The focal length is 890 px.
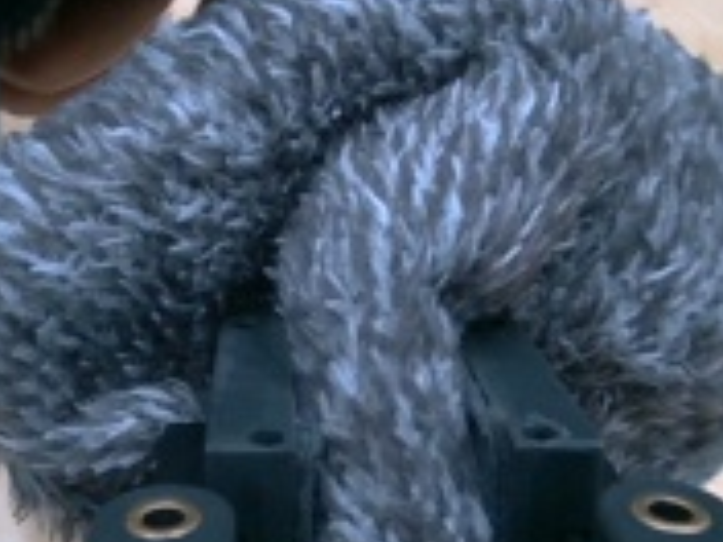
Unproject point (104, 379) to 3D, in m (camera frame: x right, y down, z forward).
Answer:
(-0.026, 0.011, 0.089)

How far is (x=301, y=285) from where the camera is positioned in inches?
3.38

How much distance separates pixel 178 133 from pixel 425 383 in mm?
34

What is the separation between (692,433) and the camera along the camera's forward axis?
110 millimetres

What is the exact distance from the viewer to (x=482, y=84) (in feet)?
0.294

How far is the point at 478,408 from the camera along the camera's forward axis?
0.266 ft

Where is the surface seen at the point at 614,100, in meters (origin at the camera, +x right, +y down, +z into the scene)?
(0.025, -0.017, 0.094)

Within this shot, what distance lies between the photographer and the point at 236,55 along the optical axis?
0.287 ft

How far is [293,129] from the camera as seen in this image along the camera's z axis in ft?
0.286

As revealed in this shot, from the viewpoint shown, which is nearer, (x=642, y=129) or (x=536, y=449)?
(x=536, y=449)

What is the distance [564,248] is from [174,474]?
0.149ft

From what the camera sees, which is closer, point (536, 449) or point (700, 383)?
point (536, 449)

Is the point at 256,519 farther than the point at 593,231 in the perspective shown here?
No

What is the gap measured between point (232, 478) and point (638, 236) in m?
0.051

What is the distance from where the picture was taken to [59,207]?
0.086m

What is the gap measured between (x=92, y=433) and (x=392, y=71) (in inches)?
1.84

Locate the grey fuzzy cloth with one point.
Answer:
(486, 186)

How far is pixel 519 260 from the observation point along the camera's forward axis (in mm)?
89
